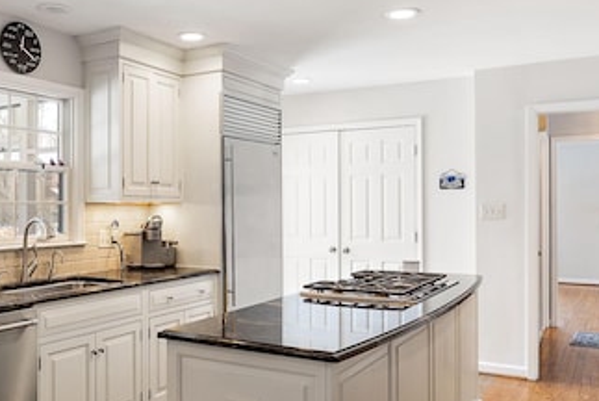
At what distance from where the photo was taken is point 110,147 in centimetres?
405

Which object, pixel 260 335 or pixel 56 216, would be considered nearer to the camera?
pixel 260 335

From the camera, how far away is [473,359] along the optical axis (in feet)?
13.4

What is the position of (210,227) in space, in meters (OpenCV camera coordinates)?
(-0.62, 0.19, 4.51)

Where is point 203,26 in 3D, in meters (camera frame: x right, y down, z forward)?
(-0.60, -1.06, 3.97)

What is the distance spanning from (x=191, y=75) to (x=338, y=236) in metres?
2.40

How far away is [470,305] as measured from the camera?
3.91 meters

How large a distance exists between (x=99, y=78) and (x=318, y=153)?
2.73 meters

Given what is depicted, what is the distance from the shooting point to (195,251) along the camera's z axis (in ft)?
14.9

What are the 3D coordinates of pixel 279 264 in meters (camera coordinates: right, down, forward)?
(-0.17, 0.50, 5.20)

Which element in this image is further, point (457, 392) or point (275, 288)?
point (275, 288)

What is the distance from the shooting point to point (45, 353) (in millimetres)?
3041

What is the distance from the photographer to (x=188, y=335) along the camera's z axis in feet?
7.31

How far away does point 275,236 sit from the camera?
16.9ft

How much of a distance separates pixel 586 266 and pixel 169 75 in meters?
8.81

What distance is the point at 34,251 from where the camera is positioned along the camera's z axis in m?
3.76

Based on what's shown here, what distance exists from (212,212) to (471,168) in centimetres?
243

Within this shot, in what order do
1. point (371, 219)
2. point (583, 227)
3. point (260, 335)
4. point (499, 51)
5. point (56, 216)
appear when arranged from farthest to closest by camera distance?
point (583, 227) > point (371, 219) > point (499, 51) > point (56, 216) > point (260, 335)

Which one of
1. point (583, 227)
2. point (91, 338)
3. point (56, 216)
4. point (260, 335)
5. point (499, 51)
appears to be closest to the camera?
point (260, 335)

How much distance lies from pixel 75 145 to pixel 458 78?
3359 millimetres

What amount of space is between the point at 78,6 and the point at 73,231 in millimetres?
1416

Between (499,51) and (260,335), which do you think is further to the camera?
(499,51)

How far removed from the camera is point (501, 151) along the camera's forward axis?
5441 millimetres
